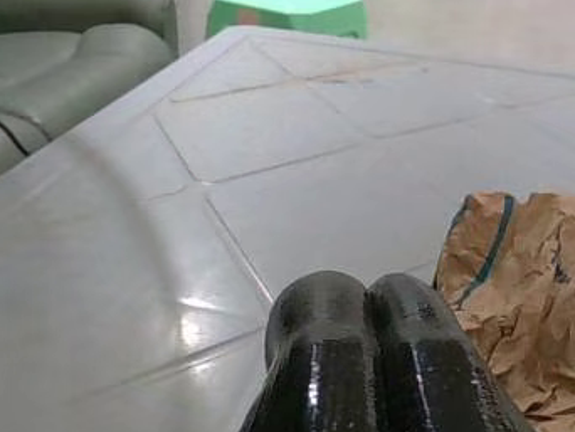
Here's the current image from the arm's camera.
In terms of distance from the camera, by what margin does the spot at pixel (179, 130) exceed the spot at pixel (184, 259)? Answer: 0.124 m
How far into the scene is the spot at pixel (177, 421), counting from the camera? Answer: 0.202 m
Need to know the nearer one: the spot at pixel (527, 380) or the spot at pixel (125, 189). Answer: The spot at pixel (527, 380)
The spot at pixel (360, 197) — depth? Answer: 0.334 m
Please compute the straight-line distance between the spot at pixel (184, 259) and the spot at pixel (125, 189). Answer: 0.072 m
In three-dimensional space, how far apart are the spot at pixel (195, 142) and the spot at pixel (360, 197)? Answer: 0.107 m
how far between the spot at pixel (179, 130) and the spot at pixel (177, 421) Answer: 0.233 m
So how far away from us is the spot at pixel (195, 142) in this picture? Answer: 0.387 m
